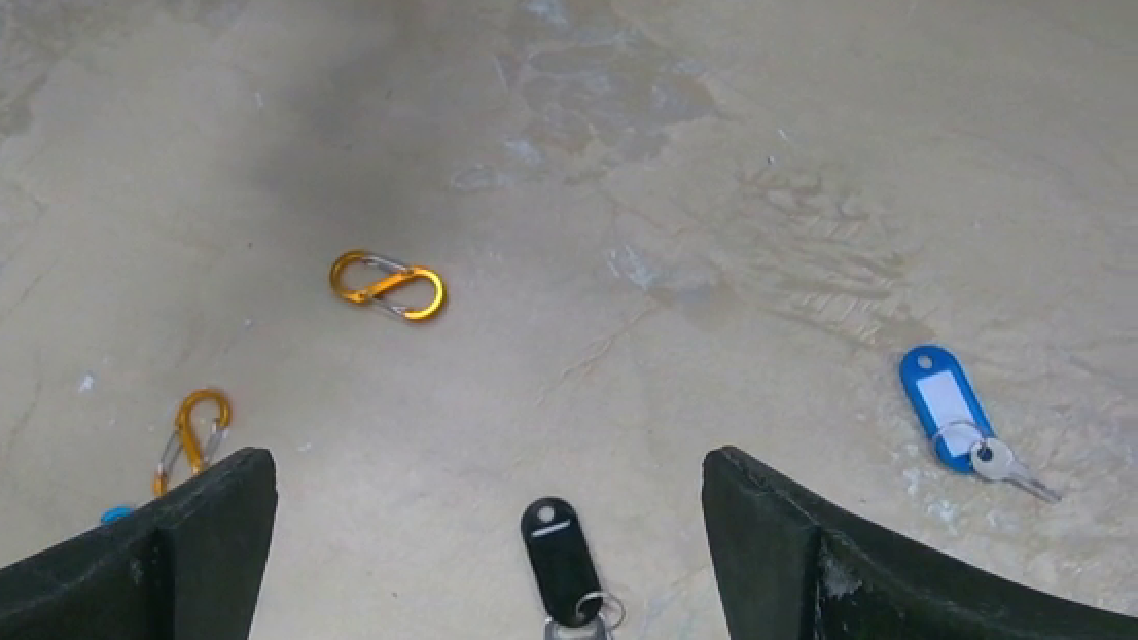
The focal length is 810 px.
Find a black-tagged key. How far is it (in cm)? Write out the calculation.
Position in the image: (550, 523)
Edges: (542, 498), (581, 626)
Apparent size = √((581 - 542)² + (626 - 498)²) = 134 px
Physical size ≈ 4.9 cm
Distance from the camera = focal length · physical size / apparent size = 810 · 4.9 / 134 = 29.6 cm
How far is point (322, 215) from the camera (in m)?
0.357
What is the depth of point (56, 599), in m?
0.079
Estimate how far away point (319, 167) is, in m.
0.363
